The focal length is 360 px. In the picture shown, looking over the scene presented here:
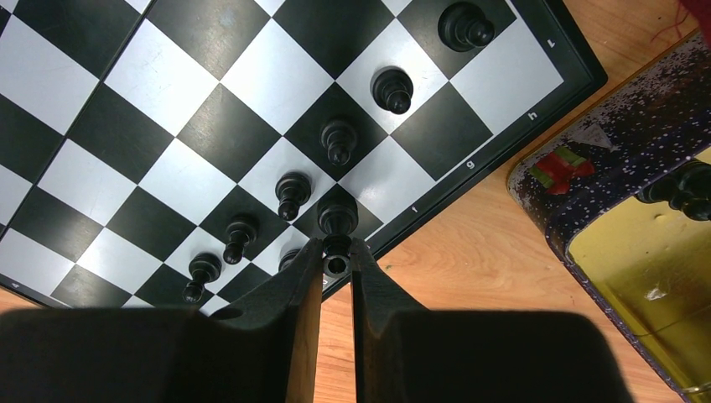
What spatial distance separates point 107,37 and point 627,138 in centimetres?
19.8

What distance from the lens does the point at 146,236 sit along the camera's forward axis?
0.570 feet

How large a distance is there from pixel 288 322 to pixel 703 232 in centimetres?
24.1

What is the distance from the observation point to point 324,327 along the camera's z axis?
233mm

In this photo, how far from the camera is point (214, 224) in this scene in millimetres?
171

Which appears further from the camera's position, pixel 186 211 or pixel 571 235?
pixel 186 211

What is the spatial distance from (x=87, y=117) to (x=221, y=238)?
0.074 meters

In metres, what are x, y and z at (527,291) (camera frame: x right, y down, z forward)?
(0.109, 0.057, 0.222)

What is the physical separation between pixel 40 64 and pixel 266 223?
0.105 m

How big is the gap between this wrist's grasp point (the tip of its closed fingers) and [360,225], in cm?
2.7

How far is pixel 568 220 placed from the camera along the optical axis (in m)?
0.136

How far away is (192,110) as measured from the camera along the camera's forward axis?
0.471 feet

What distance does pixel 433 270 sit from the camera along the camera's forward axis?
21.1 cm

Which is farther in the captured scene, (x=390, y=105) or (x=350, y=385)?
(x=350, y=385)

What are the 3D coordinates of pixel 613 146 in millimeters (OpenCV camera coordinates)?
(102, -21, 140)

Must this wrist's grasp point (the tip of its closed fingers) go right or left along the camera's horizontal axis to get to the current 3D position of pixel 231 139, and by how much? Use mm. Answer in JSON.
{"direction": "left", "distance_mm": 44}

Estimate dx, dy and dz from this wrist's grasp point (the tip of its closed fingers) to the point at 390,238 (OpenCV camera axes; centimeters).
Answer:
(2.5, -0.1, 2.9)

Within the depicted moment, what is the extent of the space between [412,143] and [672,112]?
0.310 ft

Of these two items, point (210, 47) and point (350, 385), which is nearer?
point (210, 47)

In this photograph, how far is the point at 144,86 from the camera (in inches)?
5.45

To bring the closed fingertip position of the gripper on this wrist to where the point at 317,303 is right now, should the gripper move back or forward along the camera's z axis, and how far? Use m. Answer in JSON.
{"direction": "back", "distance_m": 0.035}

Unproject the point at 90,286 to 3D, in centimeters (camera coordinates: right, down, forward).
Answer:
(-13.9, 4.6, 19.0)

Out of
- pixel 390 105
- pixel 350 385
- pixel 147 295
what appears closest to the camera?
pixel 390 105

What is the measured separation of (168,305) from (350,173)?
13.2 cm

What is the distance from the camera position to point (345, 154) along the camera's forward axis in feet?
0.433

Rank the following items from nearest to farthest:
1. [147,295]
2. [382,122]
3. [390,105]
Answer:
[390,105] < [382,122] < [147,295]

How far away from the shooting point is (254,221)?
171 millimetres
